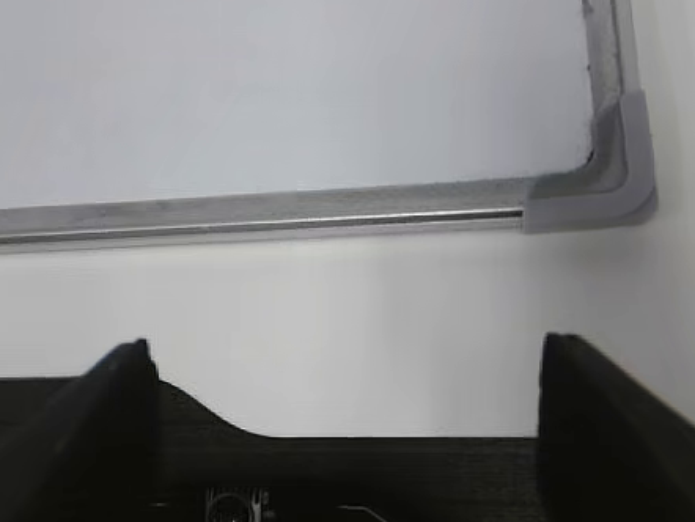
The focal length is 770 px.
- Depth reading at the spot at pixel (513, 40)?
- 30.8 cm.
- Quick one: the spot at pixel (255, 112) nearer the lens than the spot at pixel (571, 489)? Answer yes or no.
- No.
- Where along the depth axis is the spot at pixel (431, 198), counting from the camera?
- 29.8 cm.
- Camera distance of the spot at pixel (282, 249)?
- 31.6 cm.
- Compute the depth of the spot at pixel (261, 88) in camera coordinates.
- 32.6 cm.
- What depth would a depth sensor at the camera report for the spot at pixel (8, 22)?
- 35.8 cm.
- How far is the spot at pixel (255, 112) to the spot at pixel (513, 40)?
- 11.0 cm.
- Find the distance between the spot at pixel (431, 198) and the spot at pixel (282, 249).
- 6.5 cm.
